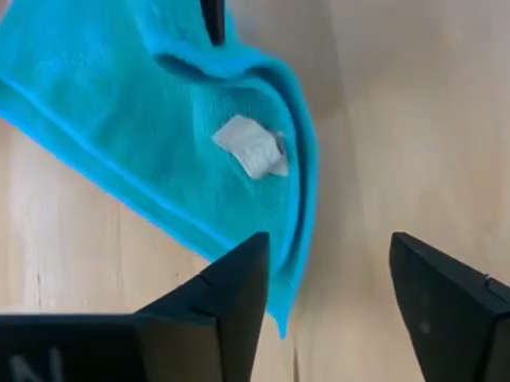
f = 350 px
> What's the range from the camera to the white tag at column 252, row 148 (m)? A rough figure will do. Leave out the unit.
0.16
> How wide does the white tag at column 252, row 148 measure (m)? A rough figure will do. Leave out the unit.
0.02
